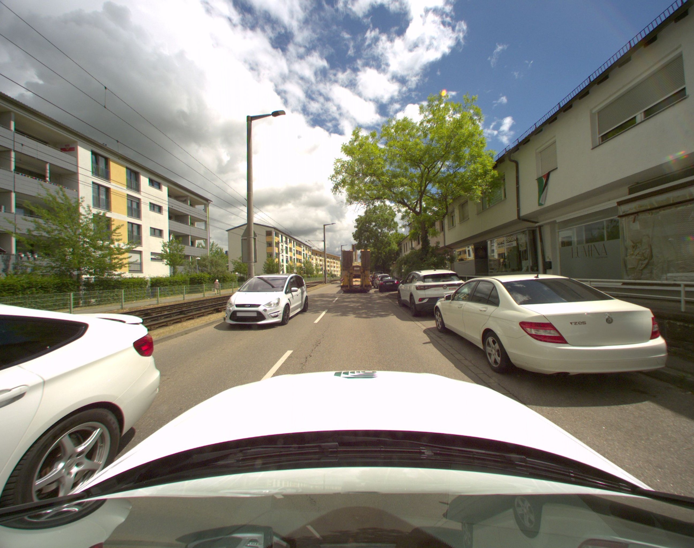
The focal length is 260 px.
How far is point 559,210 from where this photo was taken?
10.8 meters

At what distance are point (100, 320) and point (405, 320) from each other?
740cm

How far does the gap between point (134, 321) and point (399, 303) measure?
10.7 meters

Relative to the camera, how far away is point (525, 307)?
3.45 metres

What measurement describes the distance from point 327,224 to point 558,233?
111ft

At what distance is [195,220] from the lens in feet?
125

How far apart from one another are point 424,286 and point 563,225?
655 centimetres

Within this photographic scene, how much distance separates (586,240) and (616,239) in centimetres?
234

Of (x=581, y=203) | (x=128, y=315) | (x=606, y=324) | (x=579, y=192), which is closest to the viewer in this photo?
(x=128, y=315)

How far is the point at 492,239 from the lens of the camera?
51.9 ft

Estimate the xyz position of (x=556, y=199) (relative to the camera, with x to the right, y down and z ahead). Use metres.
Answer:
(7.68, -2.69, 9.72)

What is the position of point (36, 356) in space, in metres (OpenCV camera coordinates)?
(-1.96, 0.51, 1.61)

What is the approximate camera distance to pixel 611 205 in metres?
8.23

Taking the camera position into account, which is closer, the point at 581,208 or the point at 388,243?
the point at 581,208

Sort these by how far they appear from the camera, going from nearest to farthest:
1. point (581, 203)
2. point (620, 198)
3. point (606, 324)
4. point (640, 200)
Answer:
point (606, 324)
point (640, 200)
point (620, 198)
point (581, 203)

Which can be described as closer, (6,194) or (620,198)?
(620,198)

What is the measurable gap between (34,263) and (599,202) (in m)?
28.2

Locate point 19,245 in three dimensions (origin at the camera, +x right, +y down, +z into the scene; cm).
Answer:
(-2299, -183, 1796)

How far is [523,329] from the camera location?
3.35m

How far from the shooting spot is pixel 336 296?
702 inches

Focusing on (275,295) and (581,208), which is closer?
(275,295)

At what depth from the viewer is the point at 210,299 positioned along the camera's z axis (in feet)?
66.2

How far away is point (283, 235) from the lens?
72730mm
